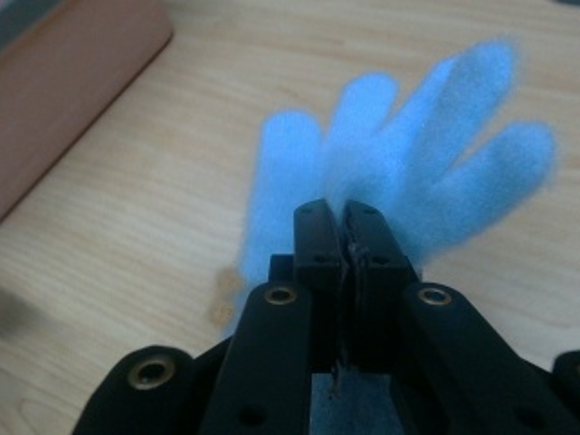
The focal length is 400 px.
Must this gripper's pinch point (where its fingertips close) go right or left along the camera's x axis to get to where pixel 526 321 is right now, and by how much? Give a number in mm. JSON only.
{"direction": "right", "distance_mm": 91}

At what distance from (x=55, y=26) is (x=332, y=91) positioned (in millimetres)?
167

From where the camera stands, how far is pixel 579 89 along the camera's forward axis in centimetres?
23.1

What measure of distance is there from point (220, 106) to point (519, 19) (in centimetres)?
21.8

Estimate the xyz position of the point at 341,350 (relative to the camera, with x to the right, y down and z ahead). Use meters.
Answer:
(0.011, 0.029, 0.084)

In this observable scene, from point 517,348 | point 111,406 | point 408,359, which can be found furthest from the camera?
point 517,348

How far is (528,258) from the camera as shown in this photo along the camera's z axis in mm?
181

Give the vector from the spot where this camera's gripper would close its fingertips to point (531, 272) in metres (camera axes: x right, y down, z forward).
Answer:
(0.100, 0.019, 0.065)

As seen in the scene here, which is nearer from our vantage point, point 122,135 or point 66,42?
point 66,42

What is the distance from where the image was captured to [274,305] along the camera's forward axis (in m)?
0.07

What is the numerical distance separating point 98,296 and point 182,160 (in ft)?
0.30

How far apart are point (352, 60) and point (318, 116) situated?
0.06 meters

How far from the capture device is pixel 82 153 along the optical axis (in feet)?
0.85

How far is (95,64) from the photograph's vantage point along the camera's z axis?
10.14 inches

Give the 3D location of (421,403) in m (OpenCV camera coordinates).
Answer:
(0.022, 0.031, 0.065)

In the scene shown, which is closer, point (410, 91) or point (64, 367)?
point (64, 367)

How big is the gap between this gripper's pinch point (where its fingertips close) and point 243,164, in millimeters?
135

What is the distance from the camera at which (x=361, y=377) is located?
0.272 ft

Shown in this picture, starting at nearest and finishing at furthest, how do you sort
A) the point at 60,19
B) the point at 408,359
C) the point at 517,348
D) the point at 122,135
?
the point at 408,359 → the point at 517,348 → the point at 60,19 → the point at 122,135

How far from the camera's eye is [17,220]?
0.24 m

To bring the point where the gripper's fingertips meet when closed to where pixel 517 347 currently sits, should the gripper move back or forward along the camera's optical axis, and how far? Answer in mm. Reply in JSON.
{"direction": "forward", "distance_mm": 50}

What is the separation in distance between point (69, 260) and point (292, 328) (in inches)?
7.69

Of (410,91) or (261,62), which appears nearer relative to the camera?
(410,91)

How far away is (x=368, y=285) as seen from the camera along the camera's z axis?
0.249 ft

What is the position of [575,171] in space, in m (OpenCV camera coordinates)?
(0.149, -0.024, 0.202)

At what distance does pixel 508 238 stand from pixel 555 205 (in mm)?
32

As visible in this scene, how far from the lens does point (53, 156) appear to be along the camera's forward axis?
0.829ft
